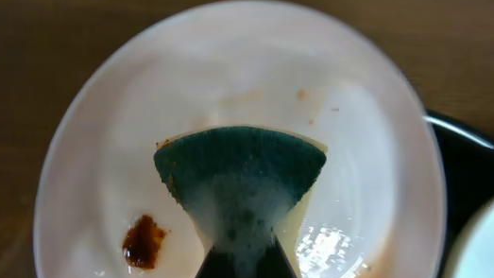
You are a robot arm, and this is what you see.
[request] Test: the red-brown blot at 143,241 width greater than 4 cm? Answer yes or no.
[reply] No.
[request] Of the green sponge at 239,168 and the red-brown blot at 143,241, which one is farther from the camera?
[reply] The red-brown blot.
